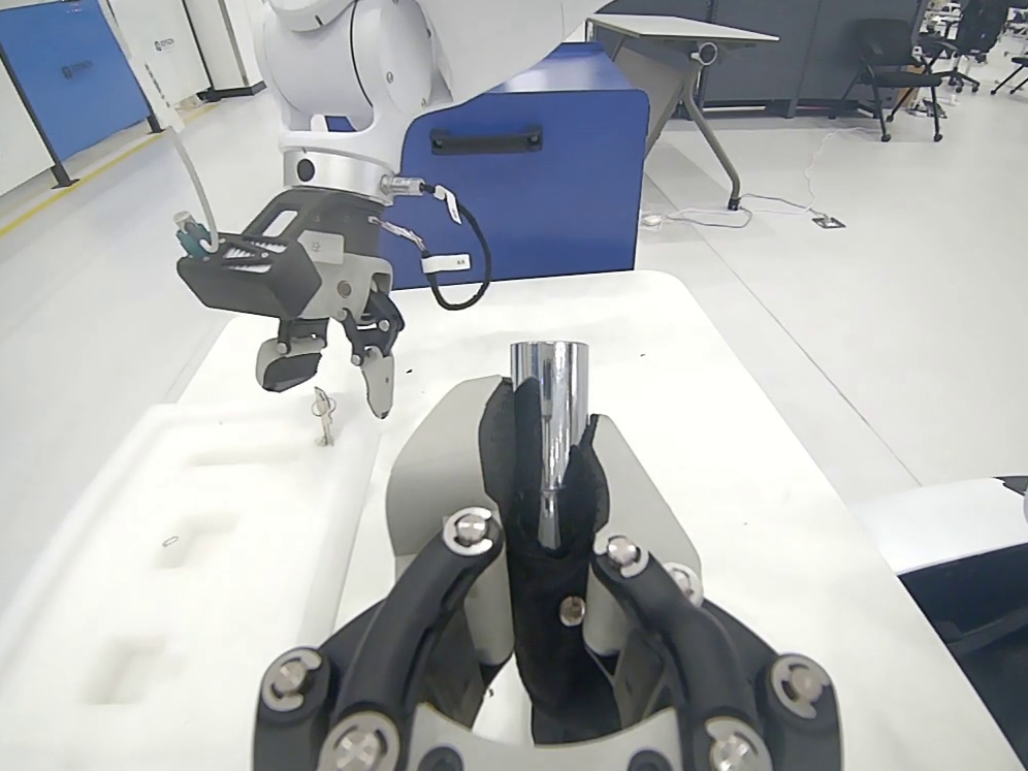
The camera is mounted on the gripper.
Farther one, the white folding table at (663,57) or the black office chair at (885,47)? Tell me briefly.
The black office chair is further away.
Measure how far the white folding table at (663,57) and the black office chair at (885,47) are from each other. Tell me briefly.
About 102.5 inches, straight-line.
